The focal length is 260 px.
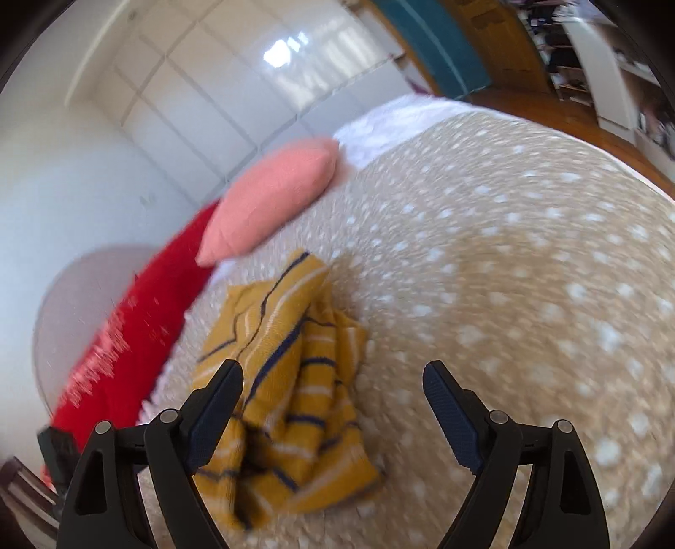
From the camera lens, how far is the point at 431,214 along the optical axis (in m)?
0.264

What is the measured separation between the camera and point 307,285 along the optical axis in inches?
7.72

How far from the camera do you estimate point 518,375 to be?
0.380 feet

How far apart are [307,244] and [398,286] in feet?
0.736

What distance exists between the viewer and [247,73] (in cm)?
136.1

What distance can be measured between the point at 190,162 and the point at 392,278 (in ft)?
7.754

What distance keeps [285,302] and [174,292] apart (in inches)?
25.45

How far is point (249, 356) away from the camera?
0.160 meters

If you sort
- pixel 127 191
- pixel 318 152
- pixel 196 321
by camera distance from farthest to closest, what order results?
pixel 127 191
pixel 196 321
pixel 318 152

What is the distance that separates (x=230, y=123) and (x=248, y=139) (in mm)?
214

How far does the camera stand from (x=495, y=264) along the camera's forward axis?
172 millimetres

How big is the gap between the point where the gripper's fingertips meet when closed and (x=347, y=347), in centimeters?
7.1

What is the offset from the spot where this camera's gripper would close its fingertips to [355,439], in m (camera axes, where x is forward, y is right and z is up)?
(0.009, 0.012, -0.055)

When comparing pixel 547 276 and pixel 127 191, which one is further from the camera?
pixel 127 191

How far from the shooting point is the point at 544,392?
0.098 metres

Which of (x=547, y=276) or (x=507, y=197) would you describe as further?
(x=507, y=197)

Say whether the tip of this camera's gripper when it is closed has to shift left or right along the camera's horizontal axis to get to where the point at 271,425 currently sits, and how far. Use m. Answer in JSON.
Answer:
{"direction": "left", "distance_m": 0.037}

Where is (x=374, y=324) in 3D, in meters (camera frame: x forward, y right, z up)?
(0.221, 0.036, -0.031)

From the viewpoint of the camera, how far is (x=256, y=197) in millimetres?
512

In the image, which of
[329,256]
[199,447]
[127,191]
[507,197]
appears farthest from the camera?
[127,191]

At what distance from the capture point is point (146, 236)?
1565 mm

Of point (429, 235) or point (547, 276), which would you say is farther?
point (429, 235)

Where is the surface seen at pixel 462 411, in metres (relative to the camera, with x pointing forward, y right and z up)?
(0.070, 0.042, -0.040)

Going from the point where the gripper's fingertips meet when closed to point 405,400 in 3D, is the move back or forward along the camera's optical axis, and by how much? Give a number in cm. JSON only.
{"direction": "forward", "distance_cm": 2.8}

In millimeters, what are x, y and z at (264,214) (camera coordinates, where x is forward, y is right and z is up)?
(526, -149, 160)

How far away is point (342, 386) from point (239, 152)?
2.183 m

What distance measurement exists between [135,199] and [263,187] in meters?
1.870
